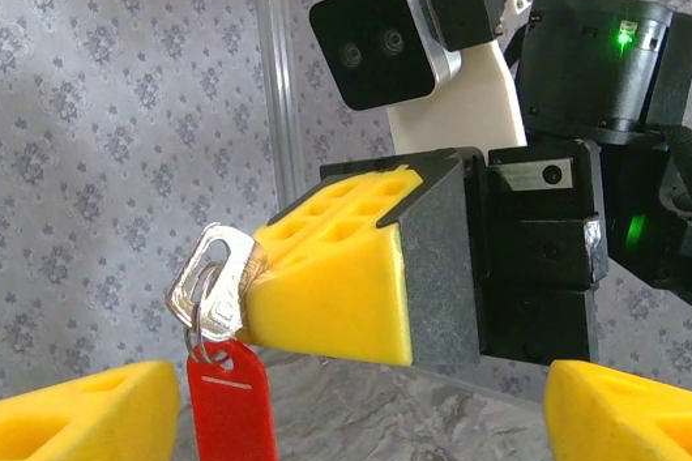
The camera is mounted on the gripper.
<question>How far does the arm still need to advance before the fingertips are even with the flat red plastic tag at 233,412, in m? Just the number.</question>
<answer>0.018</answer>
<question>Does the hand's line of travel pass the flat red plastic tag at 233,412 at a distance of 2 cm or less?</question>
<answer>No.</answer>
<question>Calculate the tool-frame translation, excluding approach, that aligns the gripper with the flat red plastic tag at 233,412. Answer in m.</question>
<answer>left 0.030, then down 0.026</answer>
